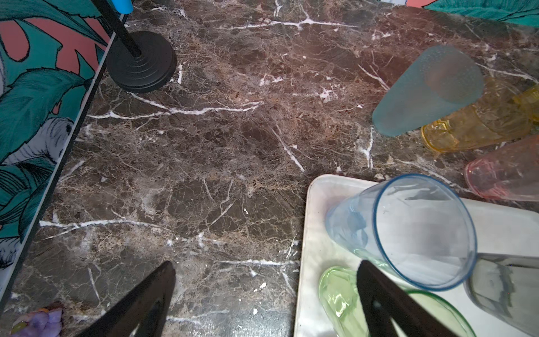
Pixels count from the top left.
**what's the forward distance to the tall green tumbler at (440, 84) from the fingertips along the gripper's pointing direction
(in millimetres) No need to be exact. Just the number.**
173

**what's the forward distance to the black stand at (141, 57) from the fingertips along the gripper's pointing direction
(in millimetres) No need to be exact. Just the number.**
298

**side-to-side offset of the tall green tumbler at (440, 84) from fingertips
(in millimetres) No need to be exact. Just the number. Count left as positive.**
-206

**What's the left-right separation from the fingertips to the black stand at (141, 57) in millimetres? No need to be exact. Just the number. Use signs: + is left.**
208

**Which vertical adjustment, up or down in the camera picture, aims the jaws straight at the tall green tumbler at (440, 84)?**
up

